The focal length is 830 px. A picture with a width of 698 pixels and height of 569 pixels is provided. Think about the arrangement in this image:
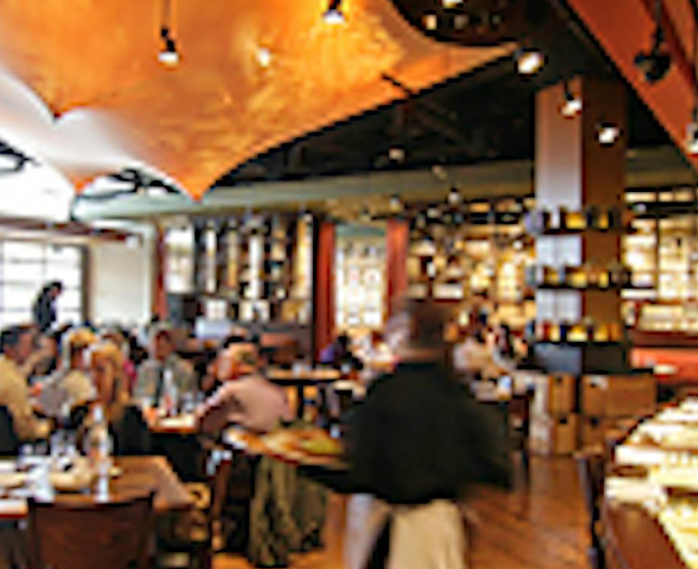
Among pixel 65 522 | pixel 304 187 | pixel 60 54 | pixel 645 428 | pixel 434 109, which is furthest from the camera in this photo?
pixel 304 187

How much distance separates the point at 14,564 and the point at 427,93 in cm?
798

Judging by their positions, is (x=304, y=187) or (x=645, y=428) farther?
(x=304, y=187)

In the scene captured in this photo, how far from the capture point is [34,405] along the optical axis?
606 cm

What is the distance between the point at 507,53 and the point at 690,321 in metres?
10.1

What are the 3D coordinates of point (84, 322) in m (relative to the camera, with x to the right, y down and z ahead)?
(-6.45, 0.94, 19.83)

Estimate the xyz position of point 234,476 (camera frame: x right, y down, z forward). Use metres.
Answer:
(-0.71, 1.19, 5.10)

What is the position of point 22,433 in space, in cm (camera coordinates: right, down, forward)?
(-219, 100, 541)

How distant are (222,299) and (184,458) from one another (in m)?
13.8

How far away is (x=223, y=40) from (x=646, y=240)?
1167cm

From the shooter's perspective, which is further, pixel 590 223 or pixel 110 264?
pixel 110 264

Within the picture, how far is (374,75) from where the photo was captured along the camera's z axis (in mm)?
7328

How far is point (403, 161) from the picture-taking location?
14.7m

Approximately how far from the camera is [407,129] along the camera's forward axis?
38.8 feet

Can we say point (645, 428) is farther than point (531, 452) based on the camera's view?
No

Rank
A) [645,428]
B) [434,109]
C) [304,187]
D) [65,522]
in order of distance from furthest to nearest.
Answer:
1. [304,187]
2. [434,109]
3. [645,428]
4. [65,522]

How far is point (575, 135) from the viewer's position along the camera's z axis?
29.5 feet

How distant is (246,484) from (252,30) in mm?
3441

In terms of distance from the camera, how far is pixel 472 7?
8.11 metres

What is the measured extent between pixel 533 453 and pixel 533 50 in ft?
15.0

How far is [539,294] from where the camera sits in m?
9.51

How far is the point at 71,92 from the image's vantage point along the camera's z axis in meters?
6.53

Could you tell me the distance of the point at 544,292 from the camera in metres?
9.45
